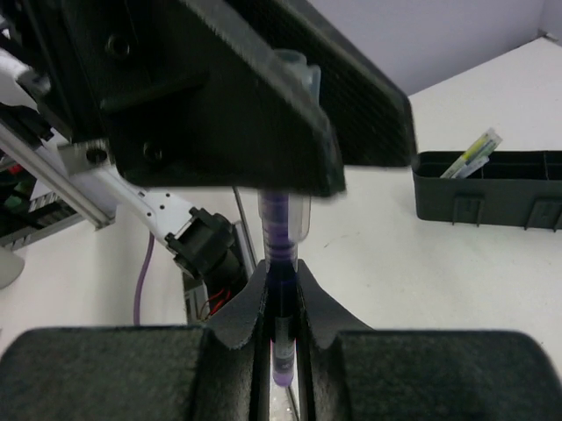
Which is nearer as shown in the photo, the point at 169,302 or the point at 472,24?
the point at 169,302

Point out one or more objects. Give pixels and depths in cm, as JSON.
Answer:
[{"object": "table", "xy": [421, 274], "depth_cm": 48.0}, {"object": "pen", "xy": [274, 222], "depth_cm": 10.2}, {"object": "tray", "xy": [492, 200], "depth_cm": 45.2}]

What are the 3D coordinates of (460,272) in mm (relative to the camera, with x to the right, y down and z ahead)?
(235, 77, 467)

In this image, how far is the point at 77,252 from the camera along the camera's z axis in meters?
0.72

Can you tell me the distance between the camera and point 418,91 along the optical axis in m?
0.77

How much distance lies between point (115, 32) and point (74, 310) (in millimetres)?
677

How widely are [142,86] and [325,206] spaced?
1.722 feet

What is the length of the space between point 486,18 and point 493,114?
9.22 inches

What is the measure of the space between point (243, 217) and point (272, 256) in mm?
539

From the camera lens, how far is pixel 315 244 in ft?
1.85

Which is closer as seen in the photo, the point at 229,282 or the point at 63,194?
the point at 229,282

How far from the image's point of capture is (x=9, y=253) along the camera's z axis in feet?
2.40

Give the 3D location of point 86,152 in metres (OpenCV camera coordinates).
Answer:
(-0.064, -0.020, 0.109)

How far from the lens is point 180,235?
449mm

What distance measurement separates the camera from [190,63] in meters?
0.08

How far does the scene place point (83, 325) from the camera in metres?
0.60

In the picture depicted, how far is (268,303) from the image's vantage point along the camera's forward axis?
0.10 m

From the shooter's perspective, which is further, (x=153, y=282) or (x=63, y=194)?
(x=63, y=194)
